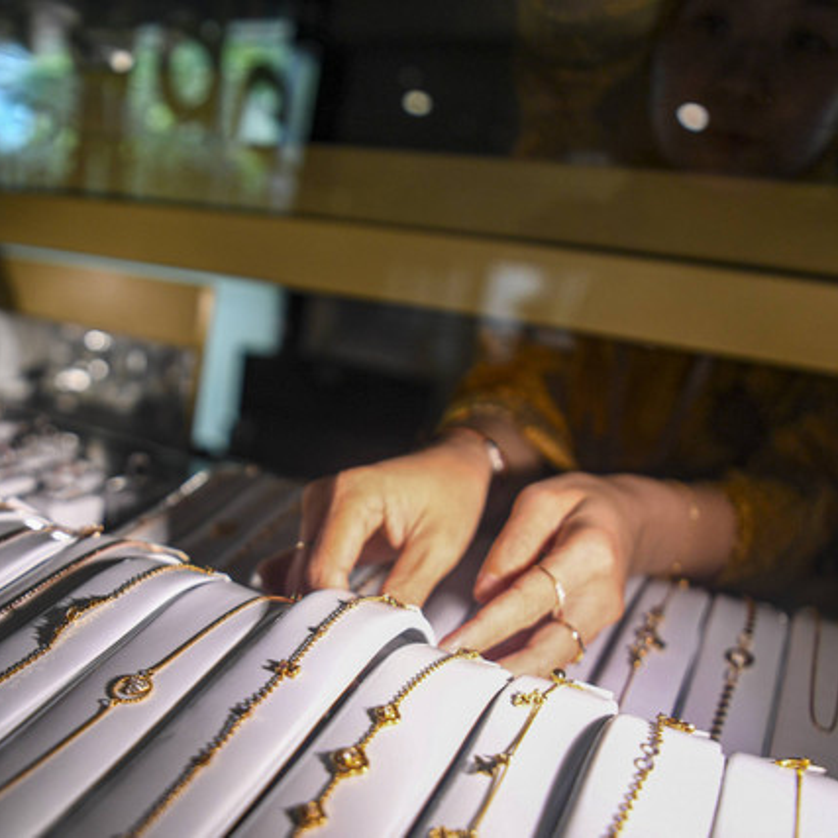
What's the camera's distance to the spot at [509, 711]? No need to be exact. -> 38 cm
What's the camera's distance to the gold patterned blouse @ [707, 440]? No need to be exact. -> 61 cm
What's the camera's distance to the padded jewelry holder @ [825, 697]? No need to be exact. -> 49 cm
What's the camera's distance to the spot at [795, 699]? No need to be exact. -> 49 cm
What's the camera's distance to the spot at [650, 320]? No need to be exact. -> 66 cm
What's the camera's distance to the spot at [774, 599]? No need to be exact. -> 59 cm
Measure the straight-line distance from the gold patterned blouse @ [707, 440] to the padded jewelry holder @ [825, 697]. No need to be exact. -> 18 cm
Quick check: how far is the spot at [795, 699] from the spot at [774, 599]? No need to be exact. -> 11 cm
